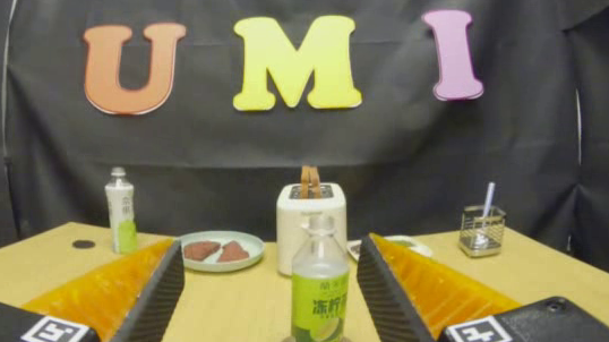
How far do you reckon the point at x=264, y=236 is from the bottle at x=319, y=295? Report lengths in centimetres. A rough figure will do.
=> 59
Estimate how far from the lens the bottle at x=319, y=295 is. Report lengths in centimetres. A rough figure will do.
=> 35
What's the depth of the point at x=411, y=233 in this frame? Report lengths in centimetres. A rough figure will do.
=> 95
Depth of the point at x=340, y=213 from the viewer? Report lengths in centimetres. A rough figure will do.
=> 63
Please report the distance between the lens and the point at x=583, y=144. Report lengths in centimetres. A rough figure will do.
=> 92
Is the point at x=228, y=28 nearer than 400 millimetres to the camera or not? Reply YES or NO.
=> NO.
